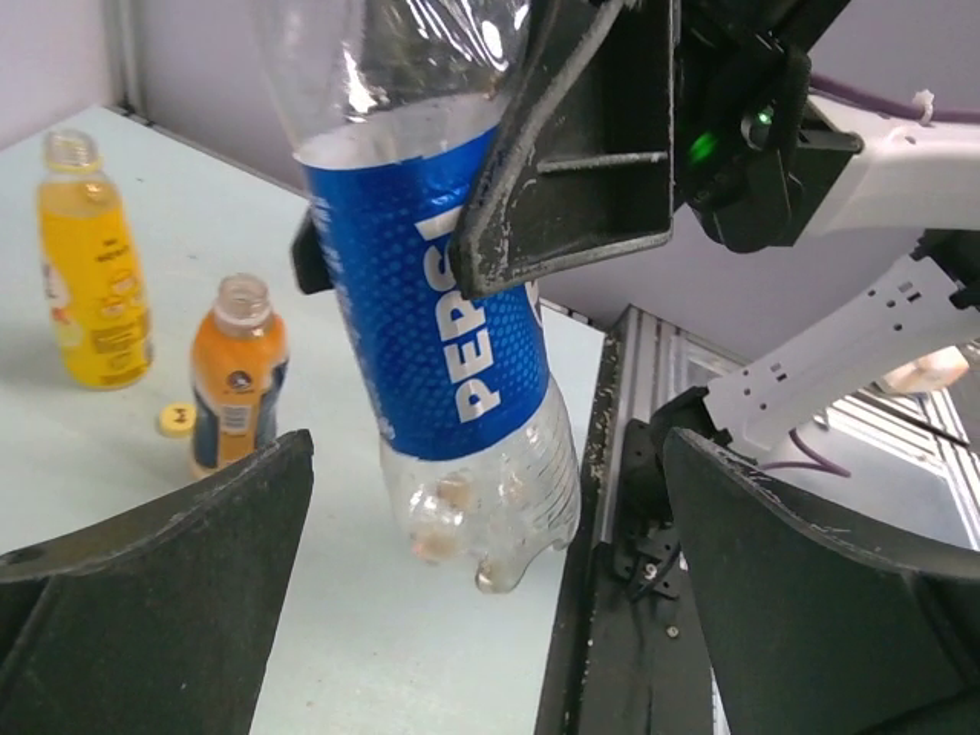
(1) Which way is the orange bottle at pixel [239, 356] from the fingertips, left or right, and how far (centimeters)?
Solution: left by 15.0 centimeters
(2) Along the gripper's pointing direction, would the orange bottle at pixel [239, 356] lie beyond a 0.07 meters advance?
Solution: yep
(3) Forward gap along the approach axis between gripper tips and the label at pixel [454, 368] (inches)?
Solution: 0.4 inches
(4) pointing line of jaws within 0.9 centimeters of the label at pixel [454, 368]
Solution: nope
